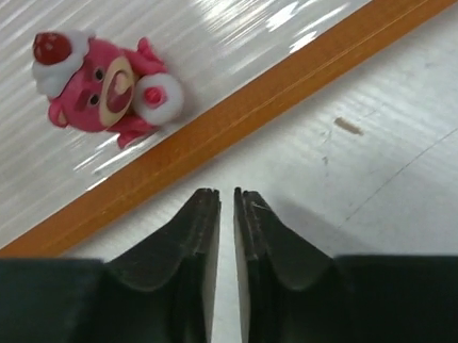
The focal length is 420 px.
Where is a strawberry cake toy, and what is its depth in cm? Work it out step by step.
Location: (101, 86)
Edges: (36, 82), (183, 99)
Apparent size = sqrt((183 - 36)**2 + (99 - 82)**2) = 148 px
Actual size ~ 5.8 cm
Depth = focal length * actual size / apparent size = 420 * 5.8 / 148 = 16.5 cm
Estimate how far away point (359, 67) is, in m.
0.174
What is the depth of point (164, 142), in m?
0.189
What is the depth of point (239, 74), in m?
0.187
